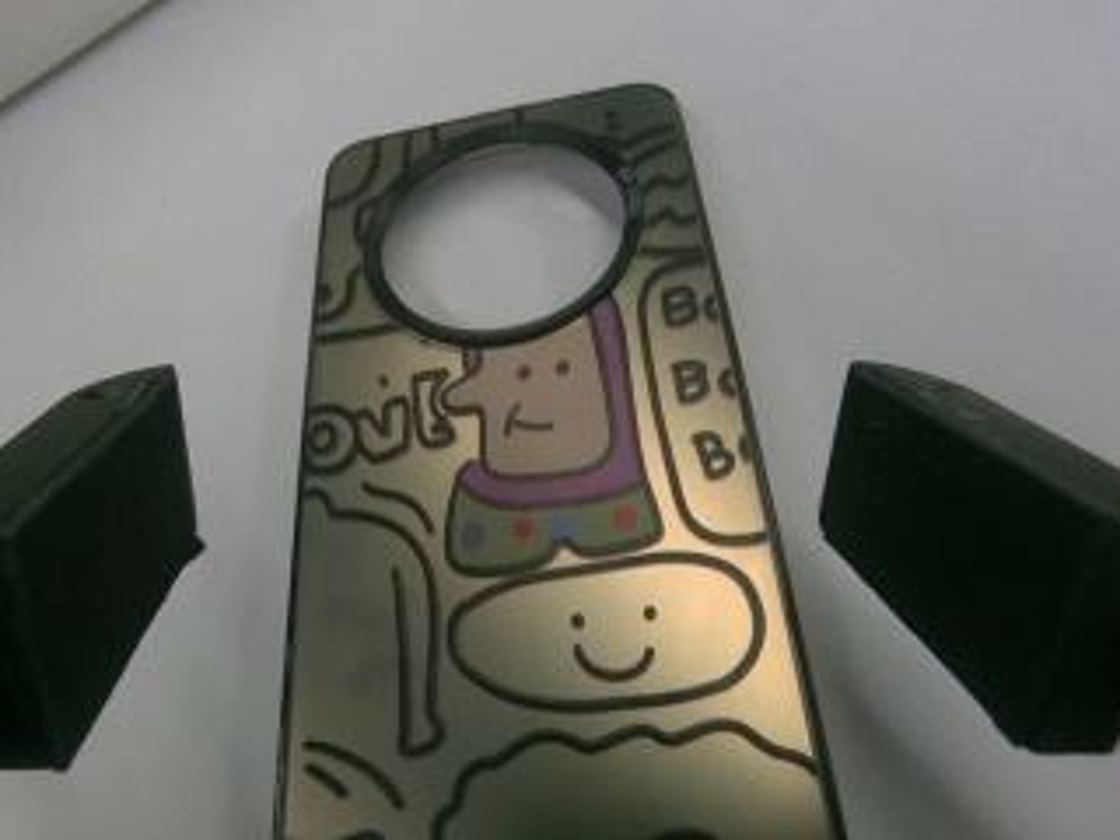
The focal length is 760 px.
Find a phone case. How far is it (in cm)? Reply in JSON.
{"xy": [544, 666], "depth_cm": 11.2}
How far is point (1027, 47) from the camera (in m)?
0.152
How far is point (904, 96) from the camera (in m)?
0.154
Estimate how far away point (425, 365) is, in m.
0.141
